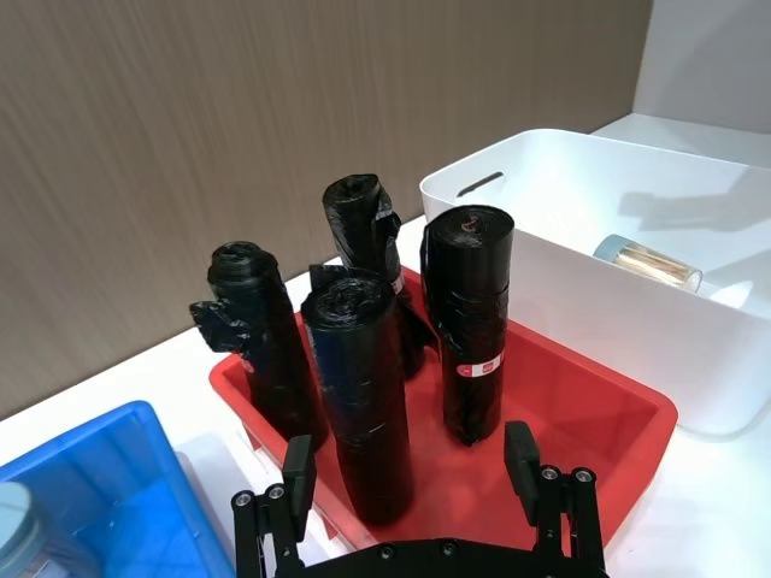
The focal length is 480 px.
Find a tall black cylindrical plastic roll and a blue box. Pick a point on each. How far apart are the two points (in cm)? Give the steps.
Tall black cylindrical plastic roll: pixel (466, 241), depth ≈ 24.8 cm
Blue box: pixel (109, 481), depth ≈ 31.2 cm
Gap in the image plane ≈ 27.3 cm
Depth gap = 31.2 - 24.8 = 6.4 cm
Distance = sqrt(gap in the image plane^2 + depth gap^2) = sqrt(27.3^2 + 6.4^2) = 28.0 cm
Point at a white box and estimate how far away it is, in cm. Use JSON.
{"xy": [571, 189], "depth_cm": 50.4}
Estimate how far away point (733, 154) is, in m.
0.663
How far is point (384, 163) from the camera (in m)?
0.552
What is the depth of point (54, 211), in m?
0.371
